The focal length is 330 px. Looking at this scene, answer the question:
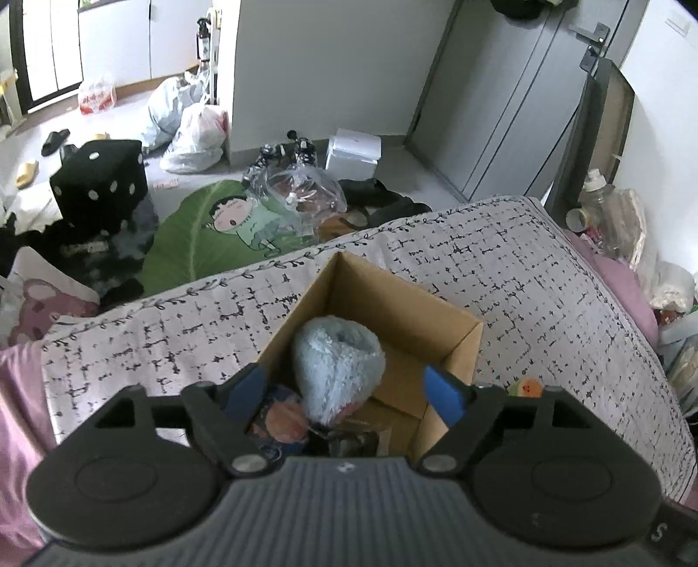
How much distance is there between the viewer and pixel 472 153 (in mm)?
1241

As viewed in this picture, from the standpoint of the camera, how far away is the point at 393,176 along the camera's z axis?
137.3 centimetres

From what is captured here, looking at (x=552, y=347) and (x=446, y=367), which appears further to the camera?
(x=552, y=347)

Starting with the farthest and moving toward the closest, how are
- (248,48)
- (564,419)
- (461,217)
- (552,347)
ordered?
(248,48) > (461,217) > (552,347) > (564,419)

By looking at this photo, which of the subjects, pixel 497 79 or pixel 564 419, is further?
pixel 497 79

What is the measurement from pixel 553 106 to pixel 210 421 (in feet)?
4.25

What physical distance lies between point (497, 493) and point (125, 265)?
104.6 cm

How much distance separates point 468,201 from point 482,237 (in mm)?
968

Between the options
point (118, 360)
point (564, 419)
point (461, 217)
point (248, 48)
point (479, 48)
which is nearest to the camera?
point (564, 419)

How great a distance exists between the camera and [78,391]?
23.4cm

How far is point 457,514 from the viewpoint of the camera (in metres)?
0.04

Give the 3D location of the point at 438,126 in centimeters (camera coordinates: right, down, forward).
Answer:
(43.9, -77.9, 134.8)

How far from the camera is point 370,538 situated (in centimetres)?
4.0

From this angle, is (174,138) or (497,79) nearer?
(497,79)

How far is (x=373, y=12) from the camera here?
0.89 meters

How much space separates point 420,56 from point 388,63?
17.2cm

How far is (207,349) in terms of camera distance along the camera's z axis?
0.983 ft

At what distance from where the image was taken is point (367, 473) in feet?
0.19

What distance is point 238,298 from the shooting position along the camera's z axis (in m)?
0.34

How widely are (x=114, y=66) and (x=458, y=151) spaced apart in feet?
7.00

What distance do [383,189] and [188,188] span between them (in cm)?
73.8

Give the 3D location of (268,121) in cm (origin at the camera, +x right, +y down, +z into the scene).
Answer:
(-29.9, -66.8, 112.5)

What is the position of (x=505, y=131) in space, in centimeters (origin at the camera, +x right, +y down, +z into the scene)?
(63.6, -63.4, 105.8)
